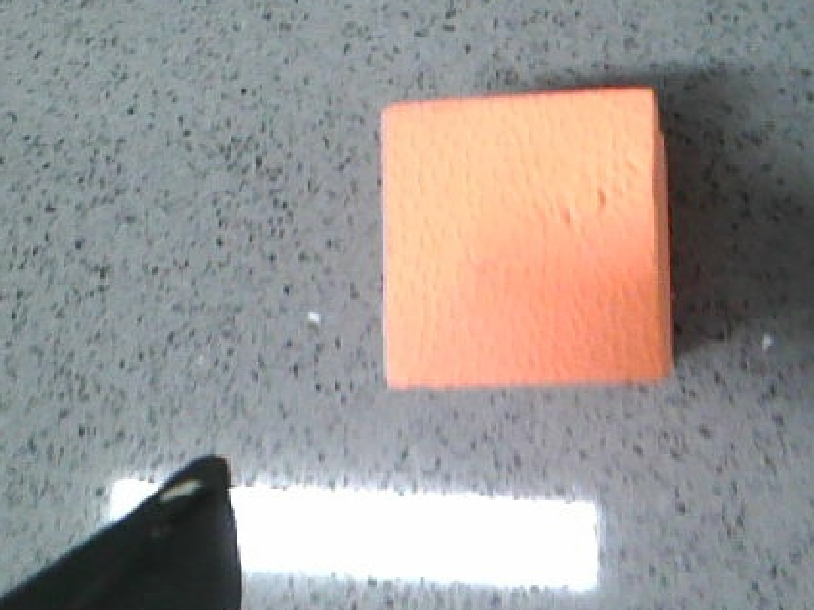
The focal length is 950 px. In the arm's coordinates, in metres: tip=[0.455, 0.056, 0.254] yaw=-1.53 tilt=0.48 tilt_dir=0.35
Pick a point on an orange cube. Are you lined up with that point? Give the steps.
Orange cube: pixel (526, 206)
Going straight down, the gripper lands at: (642, 427)
Offset right in the image ≈ -0.018 m
Offset up in the image ≈ 0.051 m
Image right, in the arm's axes = (cos(yaw), sin(yaw)) = (cos(-1.53), sin(-1.53)) = (0.041, -0.999)
Image up, in the arm's axes = (-sin(yaw), cos(yaw)) = (0.999, 0.041)
Move = offset right × image right + offset up × image up = -0.018 × (0.041, -0.999) + 0.051 × (0.999, 0.041) = (0.050, 0.020) m
New position = tip + move = (0.455, 0.056) + (0.050, 0.020) = (0.505, 0.076) m
Length of the move = √(0.050² + 0.020²) = 0.054 m
Lined up (within 0.02 m)? 0.054 ≥ 0.02, so no
